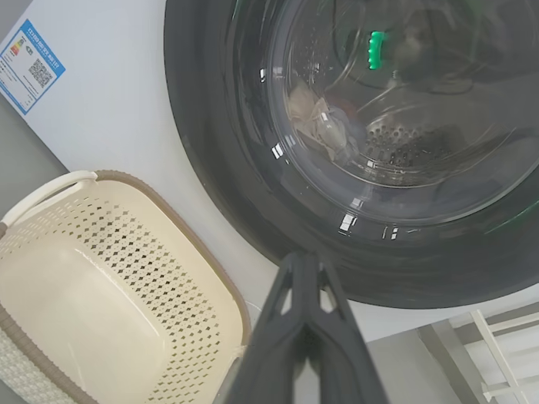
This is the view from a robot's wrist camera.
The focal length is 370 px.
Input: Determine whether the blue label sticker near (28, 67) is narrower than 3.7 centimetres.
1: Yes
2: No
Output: 2
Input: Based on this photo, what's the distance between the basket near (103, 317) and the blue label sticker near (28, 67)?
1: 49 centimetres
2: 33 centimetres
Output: 2
